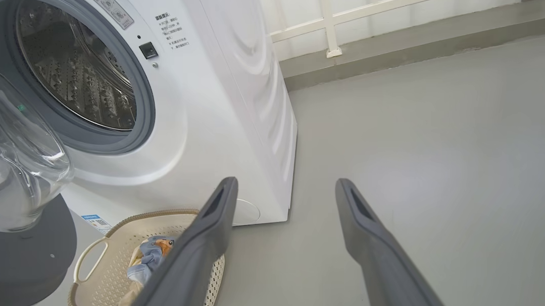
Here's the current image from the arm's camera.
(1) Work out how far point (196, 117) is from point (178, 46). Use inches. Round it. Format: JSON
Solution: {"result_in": 4}
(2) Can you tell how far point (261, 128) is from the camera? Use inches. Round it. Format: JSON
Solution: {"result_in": 20}
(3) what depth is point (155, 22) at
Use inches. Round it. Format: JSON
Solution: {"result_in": 12}
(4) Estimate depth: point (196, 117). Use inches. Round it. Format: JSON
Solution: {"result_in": 16}
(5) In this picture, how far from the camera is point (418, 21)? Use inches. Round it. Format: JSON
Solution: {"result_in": 43}
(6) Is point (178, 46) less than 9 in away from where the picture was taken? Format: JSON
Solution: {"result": false}
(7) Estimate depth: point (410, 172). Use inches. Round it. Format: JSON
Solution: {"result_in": 23}
